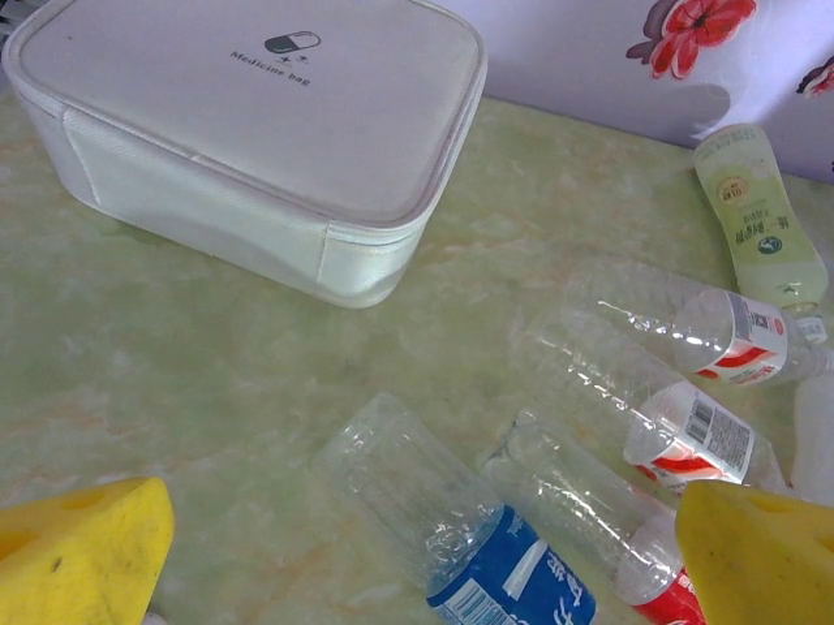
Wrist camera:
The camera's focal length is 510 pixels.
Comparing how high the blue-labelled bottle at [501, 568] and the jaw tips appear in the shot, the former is lower.
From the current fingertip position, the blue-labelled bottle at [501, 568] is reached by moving 4 cm right, 17 cm down and 9 cm forward.
